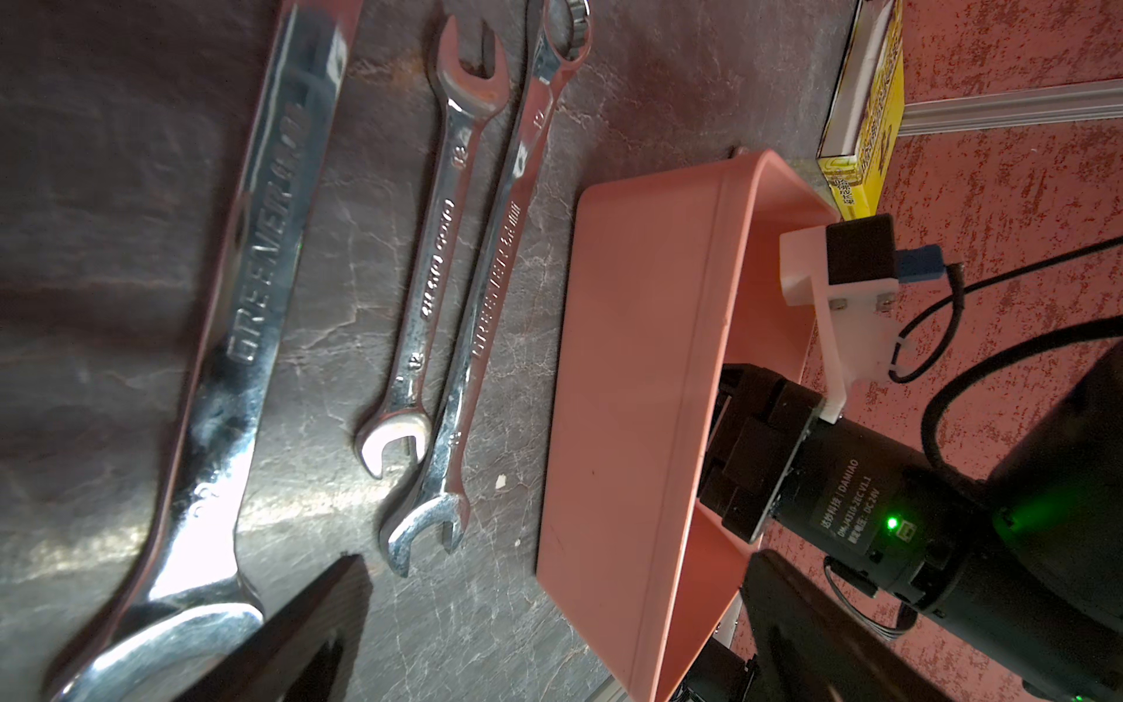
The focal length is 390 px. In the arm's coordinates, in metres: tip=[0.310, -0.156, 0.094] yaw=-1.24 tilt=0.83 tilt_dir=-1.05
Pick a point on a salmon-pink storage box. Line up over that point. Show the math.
Salmon-pink storage box: at (676, 305)
Going straight down, the gripper lands at: (401, 443)
Gap right in the picture ≈ 0.086 m
Gap up in the picture ≈ 0.043 m
Picture right, in the arm's axes = (cos(yaw), sin(yaw)) = (cos(-1.24), sin(-1.24)) = (0.325, -0.946)
Picture up, in the arm's axes = (-sin(yaw), cos(yaw)) = (0.946, 0.325)
Move = gap right × picture right + gap up × picture up = 0.086 × (0.325, -0.946) + 0.043 × (0.946, 0.325) = (0.069, -0.067) m
New position = tip + move = (0.310, -0.156) + (0.069, -0.067) = (0.379, -0.223) m
Length of the move = √(0.069² + (-0.067)²) = 0.096 m
Already lined up (within 0.02 m)? 0.096 ≥ 0.02, so no
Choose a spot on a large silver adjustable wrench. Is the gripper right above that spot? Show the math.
Large silver adjustable wrench: at (185, 612)
Going straight down, the gripper lands at: (401, 443)
Gap right in the picture ≈ -0.066 m
Gap up in the picture ≈ -0.024 m
Picture right, in the arm's axes = (cos(yaw), sin(yaw)) = (cos(-1.24), sin(-1.24)) = (0.325, -0.946)
Picture up, in the arm's axes = (-sin(yaw), cos(yaw)) = (0.946, 0.325)
Move = gap right × picture right + gap up × picture up = -0.066 × (0.325, -0.946) + (-0.024) × (0.946, 0.325) = (-0.044, 0.055) m
New position = tip + move = (0.310, -0.156) + (-0.044, 0.055) = (0.266, -0.101) m
Length of the move = √((-0.044)² + 0.055²) = 0.070 m
Lined up (within 0.02 m)? 0.070 ≥ 0.02, so no
